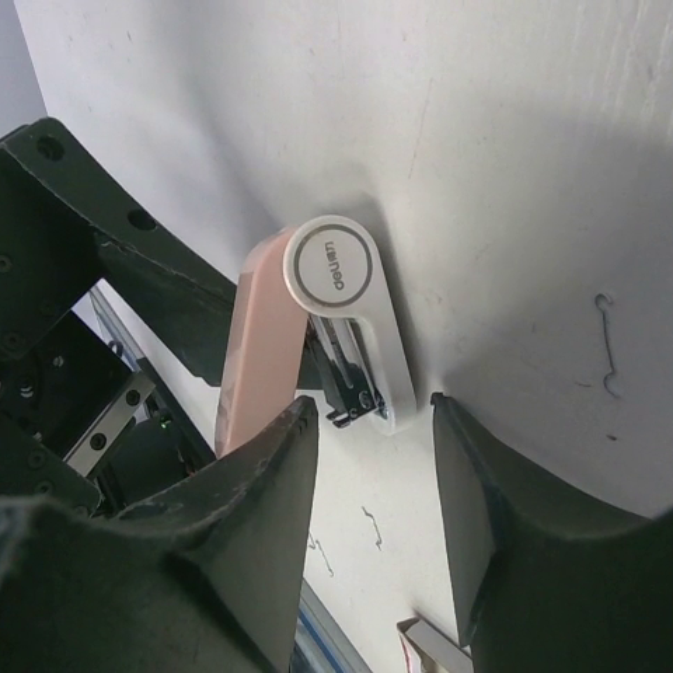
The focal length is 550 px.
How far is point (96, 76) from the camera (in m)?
0.323
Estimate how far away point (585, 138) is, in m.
0.092
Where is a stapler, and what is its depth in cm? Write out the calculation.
Pixel: (313, 293)
Opposite edges: (229, 341), (395, 320)
Apparent size = √((395 - 229)² + (341 - 320)²) = 167 px
Physical size ≈ 4.4 cm
Distance = focal length × physical size / apparent size = 550 × 4.4 / 167 = 14.5 cm
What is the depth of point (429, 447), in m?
0.165
